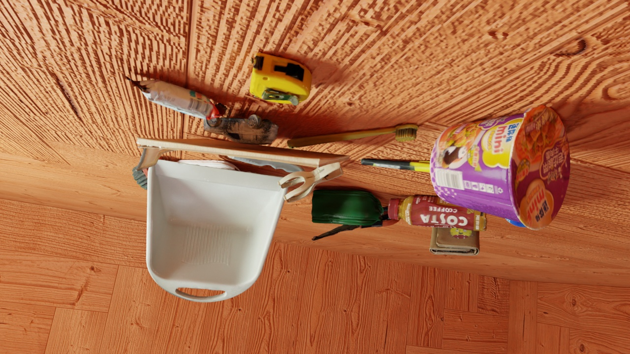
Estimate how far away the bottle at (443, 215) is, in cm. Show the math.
Edge pixels: (387, 207), (486, 216)
True span ~ 18.2 cm
Span in the image = sqrt((486 - 387)**2 + (216 - 207)**2) = 99 px
Focal length ~ 450 px
Distance = focal length * true span / span in the image = 450 * 18.2 / 99 = 82.7 cm
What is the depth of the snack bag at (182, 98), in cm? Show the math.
Edge pixels: (126, 77), (225, 111)
True span ~ 11.2 cm
Span in the image = sqrt((225 - 126)**2 + (111 - 77)**2) = 105 px
Distance = focal length * true span / span in the image = 450 * 11.2 / 105 = 48.0 cm
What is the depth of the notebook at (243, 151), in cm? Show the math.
Edge pixels: (141, 157), (349, 157)
True span ~ 24.9 cm
Span in the image = 349 - 141 = 208 px
Distance = focal length * true span / span in the image = 450 * 24.9 / 208 = 53.9 cm
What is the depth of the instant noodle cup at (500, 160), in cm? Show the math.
Edge pixels: (430, 167), (570, 167)
True span ~ 13.8 cm
Span in the image = 570 - 430 = 140 px
Distance = focal length * true span / span in the image = 450 * 13.8 / 140 = 44.4 cm
